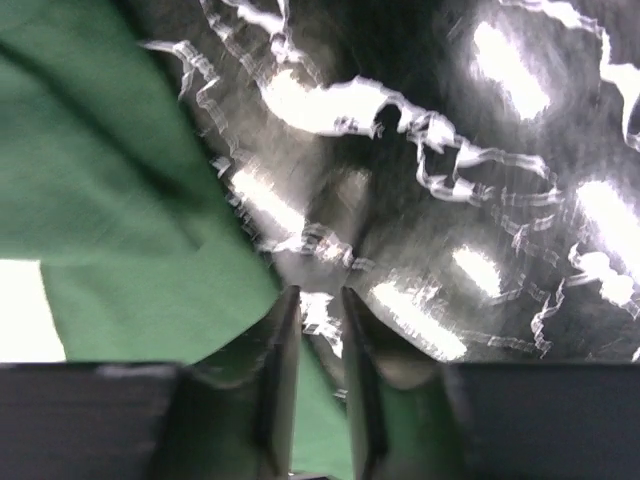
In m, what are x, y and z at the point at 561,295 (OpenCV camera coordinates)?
(0.088, 0.019, 0.144)

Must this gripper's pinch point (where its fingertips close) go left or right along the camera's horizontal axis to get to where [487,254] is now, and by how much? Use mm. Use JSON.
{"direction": "right", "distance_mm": 59}

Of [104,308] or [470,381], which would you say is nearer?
[470,381]

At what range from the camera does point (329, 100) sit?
10.6 centimetres

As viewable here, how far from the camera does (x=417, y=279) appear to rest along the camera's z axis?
0.496 ft

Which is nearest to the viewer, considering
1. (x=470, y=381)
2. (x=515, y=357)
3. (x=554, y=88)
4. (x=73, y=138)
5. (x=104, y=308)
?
(x=470, y=381)

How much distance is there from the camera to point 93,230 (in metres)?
0.137

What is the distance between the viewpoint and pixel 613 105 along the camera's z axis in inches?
3.74

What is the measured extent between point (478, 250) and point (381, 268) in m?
0.035

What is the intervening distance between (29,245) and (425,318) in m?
0.155

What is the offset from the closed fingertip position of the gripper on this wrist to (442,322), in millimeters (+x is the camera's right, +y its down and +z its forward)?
(53, 14, 18)

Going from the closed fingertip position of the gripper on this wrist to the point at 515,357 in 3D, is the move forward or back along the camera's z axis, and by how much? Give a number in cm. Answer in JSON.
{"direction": "forward", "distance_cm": 2.7}

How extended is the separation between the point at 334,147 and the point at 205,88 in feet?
0.132

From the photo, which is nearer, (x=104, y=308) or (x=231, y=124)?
(x=231, y=124)

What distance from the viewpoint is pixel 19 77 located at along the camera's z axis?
0.108 metres

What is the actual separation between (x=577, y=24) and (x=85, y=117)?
13.0cm

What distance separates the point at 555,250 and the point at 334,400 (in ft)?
0.523

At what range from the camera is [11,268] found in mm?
184

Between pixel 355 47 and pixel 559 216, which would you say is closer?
pixel 355 47

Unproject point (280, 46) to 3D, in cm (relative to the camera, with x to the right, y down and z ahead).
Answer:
(-1.1, -5.0, 9.9)

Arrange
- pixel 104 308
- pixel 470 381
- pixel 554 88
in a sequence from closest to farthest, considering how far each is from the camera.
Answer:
1. pixel 470 381
2. pixel 554 88
3. pixel 104 308

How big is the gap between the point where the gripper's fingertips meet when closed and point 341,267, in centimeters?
1.4

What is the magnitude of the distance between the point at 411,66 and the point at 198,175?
0.075m

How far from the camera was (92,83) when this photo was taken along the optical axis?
109mm

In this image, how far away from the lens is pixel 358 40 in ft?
0.310

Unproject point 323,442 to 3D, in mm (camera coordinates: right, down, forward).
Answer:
(0, 148, 292)

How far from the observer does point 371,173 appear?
0.121 meters
